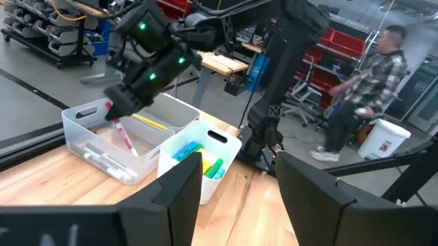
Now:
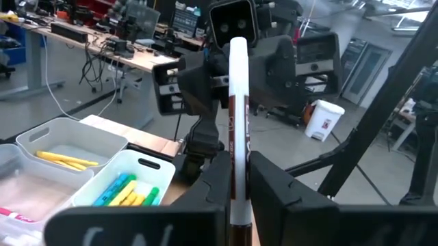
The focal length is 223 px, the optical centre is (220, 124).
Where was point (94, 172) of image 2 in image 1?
[175, 132]
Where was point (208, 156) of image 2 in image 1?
[272, 138]
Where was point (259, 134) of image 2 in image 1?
[305, 146]
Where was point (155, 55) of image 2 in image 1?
[215, 54]
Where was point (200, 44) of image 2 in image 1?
[257, 50]
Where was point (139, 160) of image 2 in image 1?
[209, 132]
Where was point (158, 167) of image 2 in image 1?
[225, 140]
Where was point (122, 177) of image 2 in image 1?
[192, 144]
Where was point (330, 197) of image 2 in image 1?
[400, 201]
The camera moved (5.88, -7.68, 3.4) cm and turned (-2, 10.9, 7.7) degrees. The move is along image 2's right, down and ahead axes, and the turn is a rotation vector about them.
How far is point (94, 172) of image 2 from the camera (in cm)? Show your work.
Match in image 1: (175, 132)
Lens distortion: small
Corrected for the turn = (175, 132) rotated by (2, -10.9, -7.7) degrees = (130, 134)
Parallax in y = 134 − 172 = -38 px
Pixels from centre = 134 − 124 = 10 px
Depth = (focal length × move down − pixels from centre × move ahead) / parallax = (223 × (-7.68) − 10 × 3.4) / (-38) = (-1712.64 − 34) / (-38) = -1746.64 / (-38) = 46.0 cm
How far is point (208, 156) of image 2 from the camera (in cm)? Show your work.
Match in image 1: (272, 138)
Lens distortion: small
Corrected for the turn = (272, 138) rotated by (2, -10.9, -7.7) degrees = (230, 126)
Parallax in y = 126 − 156 = -30 px
Pixels from centre = 126 − 124 = 2 px
Depth = (focal length × move down − pixels from centre × move ahead) / parallax = (223 × (-7.68) − 2 × 3.4) / (-30) = (-1712.64 − 6.8) / (-30) = -1719.44 / (-30) = 57.3 cm
